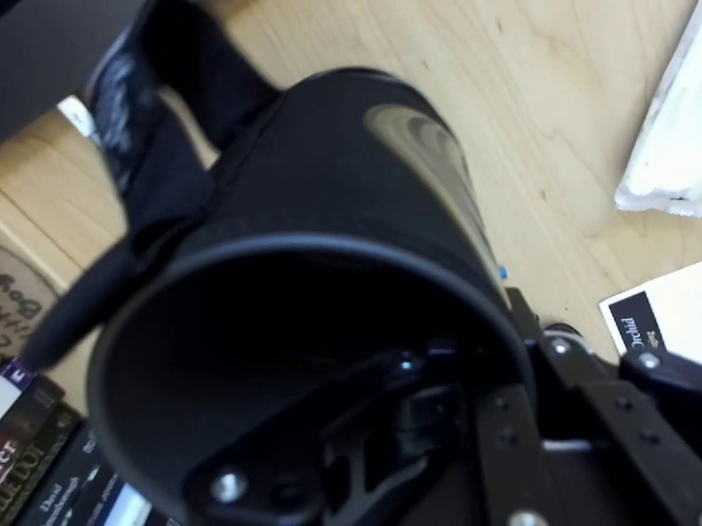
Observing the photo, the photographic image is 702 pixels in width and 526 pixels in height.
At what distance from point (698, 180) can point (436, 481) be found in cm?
23.9

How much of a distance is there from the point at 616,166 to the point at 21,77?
28.8cm

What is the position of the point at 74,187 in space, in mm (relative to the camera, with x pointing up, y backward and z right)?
(40, -294, -145)

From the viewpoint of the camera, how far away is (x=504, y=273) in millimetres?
309

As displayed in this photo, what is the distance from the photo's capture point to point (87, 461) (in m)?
0.334

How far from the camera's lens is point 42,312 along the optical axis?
304 millimetres

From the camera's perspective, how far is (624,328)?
32.4cm

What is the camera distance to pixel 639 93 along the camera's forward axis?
0.250 meters

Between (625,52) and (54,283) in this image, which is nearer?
(625,52)

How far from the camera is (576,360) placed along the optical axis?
4.64 inches

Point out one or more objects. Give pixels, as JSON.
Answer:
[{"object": "tall black cup", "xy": [327, 161]}]

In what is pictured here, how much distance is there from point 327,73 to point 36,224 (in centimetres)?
17.9

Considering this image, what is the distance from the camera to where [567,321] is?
325 mm

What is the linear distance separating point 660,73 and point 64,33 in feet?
0.888

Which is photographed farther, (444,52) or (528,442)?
(444,52)

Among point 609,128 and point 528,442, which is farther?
point 609,128

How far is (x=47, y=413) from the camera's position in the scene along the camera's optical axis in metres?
0.329

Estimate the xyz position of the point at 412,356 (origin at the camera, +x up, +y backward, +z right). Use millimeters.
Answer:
(-21, -121, 14)
